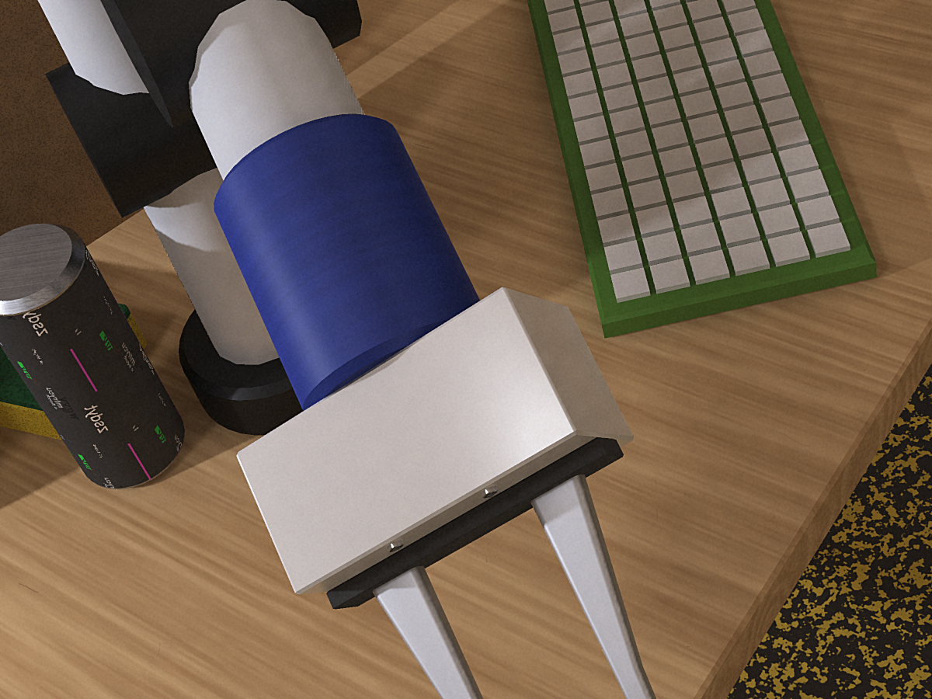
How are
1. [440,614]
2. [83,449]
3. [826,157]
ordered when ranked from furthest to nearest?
[826,157], [83,449], [440,614]

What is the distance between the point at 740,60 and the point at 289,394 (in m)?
0.306

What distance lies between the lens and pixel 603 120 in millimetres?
830

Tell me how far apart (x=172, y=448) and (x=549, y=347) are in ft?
1.128

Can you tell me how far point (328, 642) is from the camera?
0.677m

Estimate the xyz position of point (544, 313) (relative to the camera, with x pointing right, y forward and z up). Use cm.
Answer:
(2.3, 46.9, 1.1)

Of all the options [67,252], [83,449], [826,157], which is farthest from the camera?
[826,157]

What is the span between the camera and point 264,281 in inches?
18.89

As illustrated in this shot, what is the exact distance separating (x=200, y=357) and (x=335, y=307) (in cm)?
30.4

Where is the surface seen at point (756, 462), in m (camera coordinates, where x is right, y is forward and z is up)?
(0.126, 0.691, -0.049)

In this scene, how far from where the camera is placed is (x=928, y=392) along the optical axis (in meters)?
1.508

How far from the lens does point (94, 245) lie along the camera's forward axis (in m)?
0.877

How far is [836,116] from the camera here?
2.690 ft

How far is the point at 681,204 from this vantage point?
77.8cm

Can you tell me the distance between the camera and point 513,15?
932mm

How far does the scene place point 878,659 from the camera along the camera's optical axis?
134.1 centimetres

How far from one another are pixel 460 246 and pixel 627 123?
10.8 cm

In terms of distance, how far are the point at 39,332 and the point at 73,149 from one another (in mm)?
199

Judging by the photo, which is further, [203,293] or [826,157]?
[826,157]

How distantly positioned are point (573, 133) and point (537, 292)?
100 mm

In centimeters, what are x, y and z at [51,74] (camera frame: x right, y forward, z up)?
(-16.6, 63.6, 11.0)

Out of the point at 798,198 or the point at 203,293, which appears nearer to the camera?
the point at 203,293
